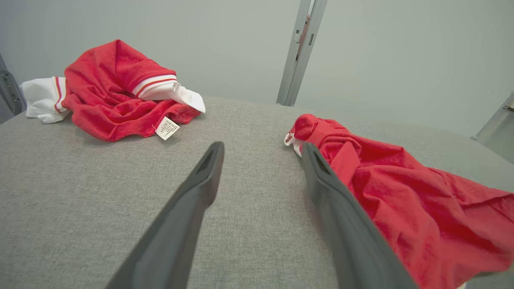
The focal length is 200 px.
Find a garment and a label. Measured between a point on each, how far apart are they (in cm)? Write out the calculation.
Garment: pixel (441, 217), depth: about 19.7 cm
Label: pixel (166, 129), depth: about 25.9 cm
Gap across the image: about 32.8 cm
Depth gap = 25.9 - 19.7 = 6.2 cm
Total distance = sqrt(gap across the image^2 + depth gap^2) = sqrt(32.8^2 + 6.2^2) = 33.4 cm
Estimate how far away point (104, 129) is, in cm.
24.4
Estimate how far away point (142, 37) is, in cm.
61.7
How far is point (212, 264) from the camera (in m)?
0.16
